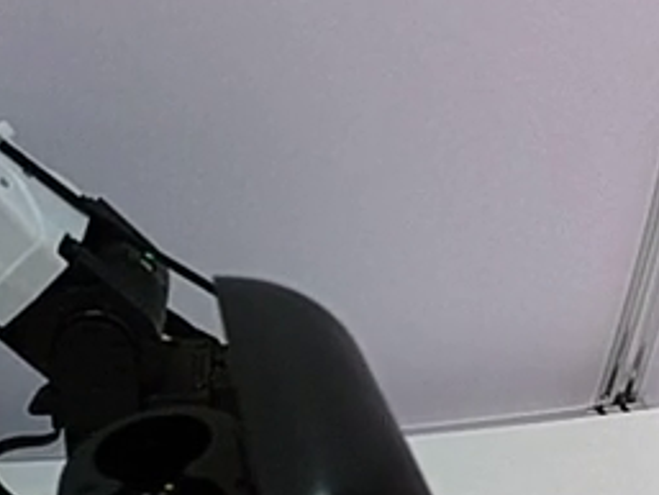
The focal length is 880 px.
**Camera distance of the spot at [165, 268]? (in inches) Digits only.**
16.9

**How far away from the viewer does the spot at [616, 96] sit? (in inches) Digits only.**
29.1

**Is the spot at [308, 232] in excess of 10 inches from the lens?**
Yes.

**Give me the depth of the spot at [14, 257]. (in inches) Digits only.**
14.0

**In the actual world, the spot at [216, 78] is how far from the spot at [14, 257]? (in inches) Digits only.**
12.4

